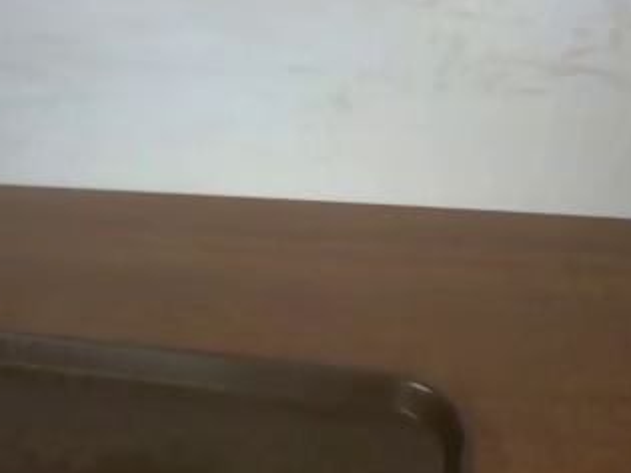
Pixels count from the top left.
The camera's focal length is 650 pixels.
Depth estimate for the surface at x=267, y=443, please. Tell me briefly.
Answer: About 34.2 cm from the camera.
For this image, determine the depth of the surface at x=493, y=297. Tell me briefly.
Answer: Around 47.4 cm.
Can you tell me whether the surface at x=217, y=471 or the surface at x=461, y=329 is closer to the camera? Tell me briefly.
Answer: It looks like the surface at x=217, y=471 is nearer.
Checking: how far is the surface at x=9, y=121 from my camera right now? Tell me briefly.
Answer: Close to 65.2 cm.
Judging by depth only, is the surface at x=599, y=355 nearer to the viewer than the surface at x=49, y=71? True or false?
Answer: true
